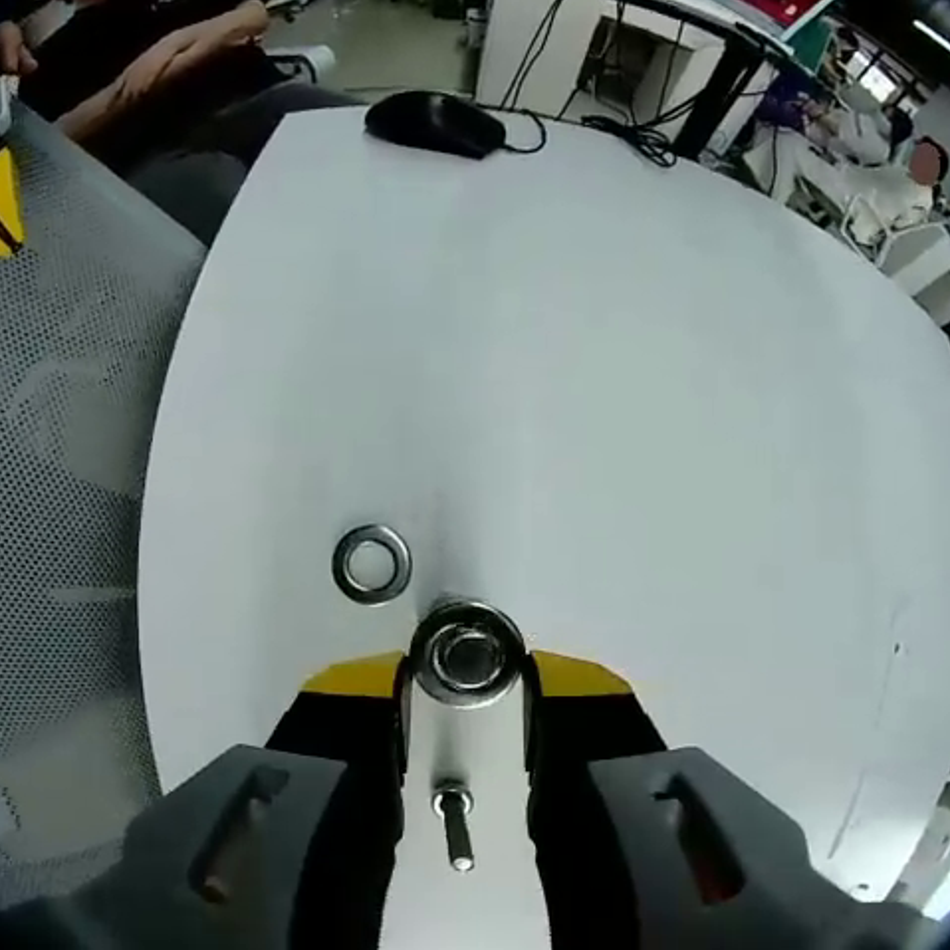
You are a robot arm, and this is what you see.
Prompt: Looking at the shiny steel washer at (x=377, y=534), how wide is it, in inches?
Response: 1.4 in

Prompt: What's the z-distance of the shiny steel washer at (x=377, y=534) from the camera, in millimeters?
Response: 188 mm

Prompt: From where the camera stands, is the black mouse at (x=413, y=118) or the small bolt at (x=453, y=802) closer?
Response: The small bolt

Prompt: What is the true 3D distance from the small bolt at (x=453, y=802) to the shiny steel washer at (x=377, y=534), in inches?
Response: 5.3 in

